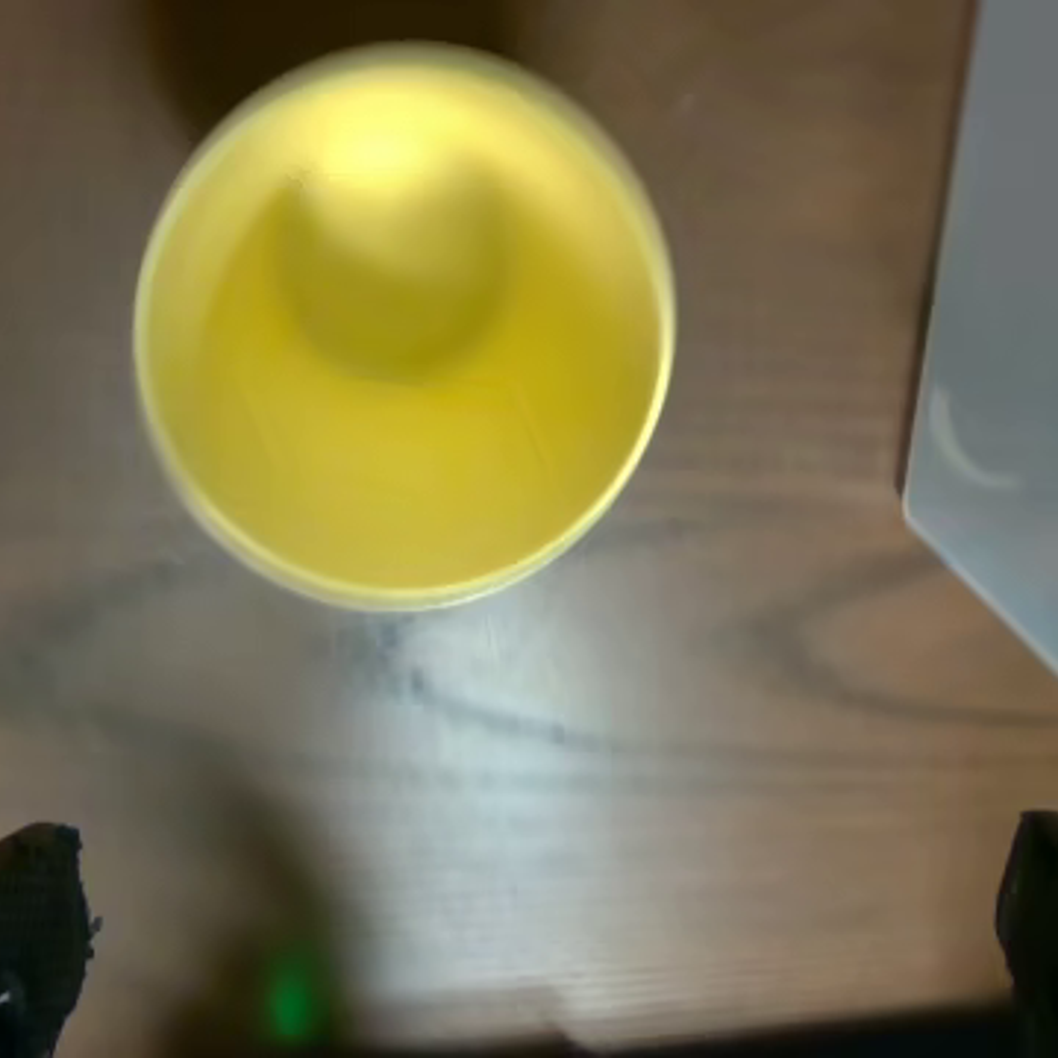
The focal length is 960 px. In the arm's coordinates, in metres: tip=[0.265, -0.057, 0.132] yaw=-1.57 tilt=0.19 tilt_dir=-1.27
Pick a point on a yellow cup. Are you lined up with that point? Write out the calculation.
Yellow cup: pixel (404, 327)
Spot straight below the gripper: (453, 602)
Gap right in the picture ≈ -0.002 m
Gap up in the picture ≈ 0.027 m
Picture right, in the arm's axes = (cos(yaw), sin(yaw)) = (cos(-1.57), sin(-1.57)) = (0.001, -1.000)
Picture up, in the arm's axes = (-sin(yaw), cos(yaw)) = (1.000, 0.001)
Move = gap right × picture right + gap up × picture up = -0.002 × (0.001, -1.000) + 0.027 × (1.000, 0.001) = (0.027, 0.002) m
Target = tip + move = (0.265, -0.057) + (0.027, 0.002) = (0.292, -0.055) m
Length of the move = √(0.027² + 0.002²) = 0.027 m
Lined up (within 0.02 m)? 0.027 ≥ 0.02, so no
